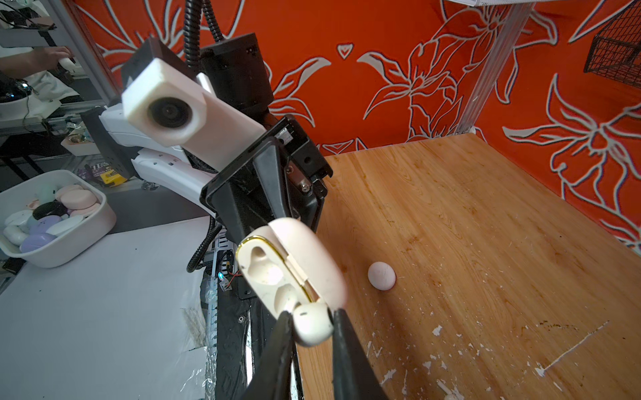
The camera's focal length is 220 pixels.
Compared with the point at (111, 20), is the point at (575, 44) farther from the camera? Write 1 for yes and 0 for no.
1

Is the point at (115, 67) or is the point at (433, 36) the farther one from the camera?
the point at (433, 36)

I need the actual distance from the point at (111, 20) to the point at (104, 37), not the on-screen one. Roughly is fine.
about 0.04 metres

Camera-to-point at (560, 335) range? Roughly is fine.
about 0.36 metres

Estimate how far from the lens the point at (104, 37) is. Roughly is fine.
about 0.45 metres

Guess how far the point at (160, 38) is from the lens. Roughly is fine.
about 0.47 metres

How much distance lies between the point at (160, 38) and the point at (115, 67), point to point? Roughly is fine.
about 0.12 metres

